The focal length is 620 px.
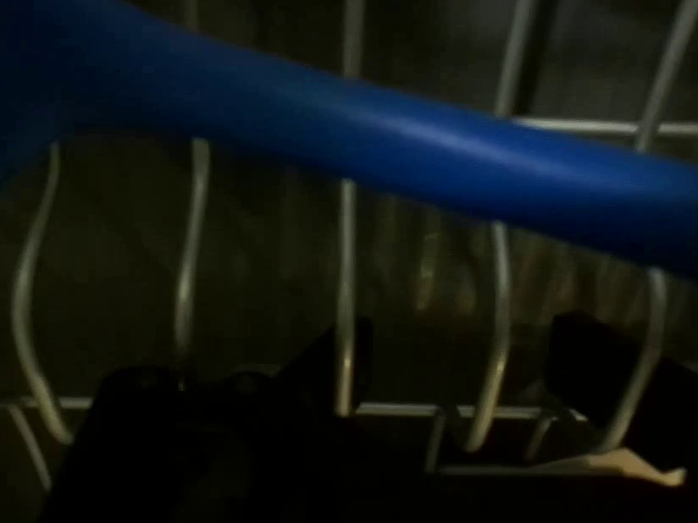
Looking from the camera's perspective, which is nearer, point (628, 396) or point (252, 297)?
point (628, 396)

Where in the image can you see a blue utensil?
(434,140)

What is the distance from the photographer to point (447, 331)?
0.189 meters

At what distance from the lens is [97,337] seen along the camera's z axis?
18.9cm

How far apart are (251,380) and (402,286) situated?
7.5 centimetres

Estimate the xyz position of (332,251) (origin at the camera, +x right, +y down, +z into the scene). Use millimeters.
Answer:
(-5, -3, 178)

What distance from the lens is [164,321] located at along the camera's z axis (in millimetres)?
187

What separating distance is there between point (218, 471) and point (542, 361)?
0.122 meters

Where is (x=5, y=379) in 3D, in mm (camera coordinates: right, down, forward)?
(-108, 37, 194)

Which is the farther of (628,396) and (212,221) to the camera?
(212,221)

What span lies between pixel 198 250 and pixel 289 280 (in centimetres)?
2.7

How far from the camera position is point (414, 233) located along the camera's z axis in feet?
0.577

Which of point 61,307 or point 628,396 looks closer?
point 628,396

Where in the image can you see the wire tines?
(502, 295)

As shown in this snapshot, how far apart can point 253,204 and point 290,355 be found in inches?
1.95

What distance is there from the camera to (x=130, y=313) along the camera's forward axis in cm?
18.6

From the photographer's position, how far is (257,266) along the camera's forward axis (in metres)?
0.179

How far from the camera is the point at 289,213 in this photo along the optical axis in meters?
0.173

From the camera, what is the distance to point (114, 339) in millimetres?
189
